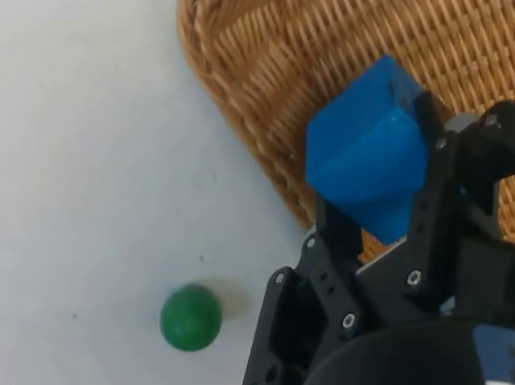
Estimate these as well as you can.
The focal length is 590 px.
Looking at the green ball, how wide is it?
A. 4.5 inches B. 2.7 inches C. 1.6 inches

C. 1.6 inches

